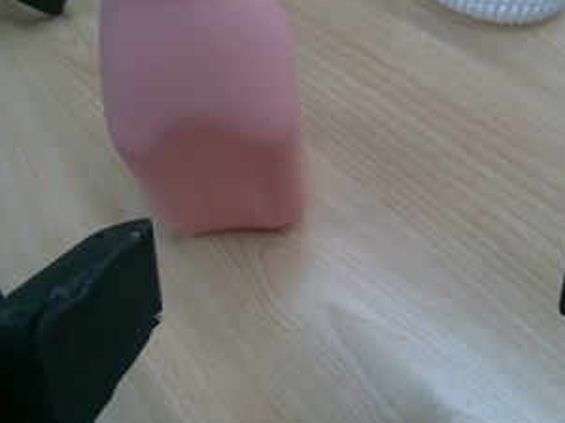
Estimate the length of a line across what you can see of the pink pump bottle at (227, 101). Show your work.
Actual span ≈ 6.0 cm
Endpoints: (106, 110), (295, 97)
Span in the image = sqrt((295 - 106)^2 + (110 - 97)^2) = 189 px
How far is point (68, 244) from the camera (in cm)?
19.1
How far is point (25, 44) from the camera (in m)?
0.280
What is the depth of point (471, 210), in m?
0.194
